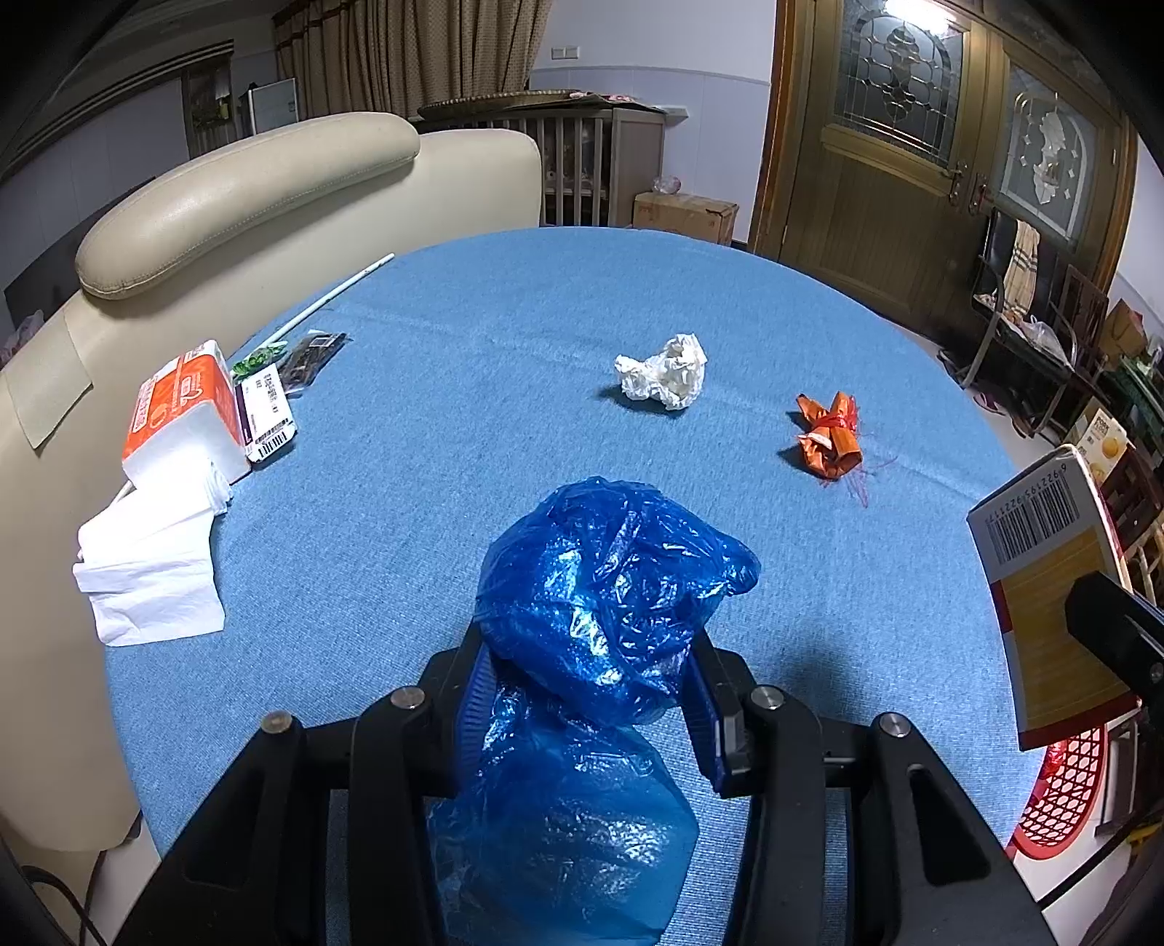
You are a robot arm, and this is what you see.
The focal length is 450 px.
- Is the orange wrapper's pixel x-coordinate less than half the image width?
- no
- For someone behind the camera facing the same way, is the orange wrapper on their right-hand side?
- yes
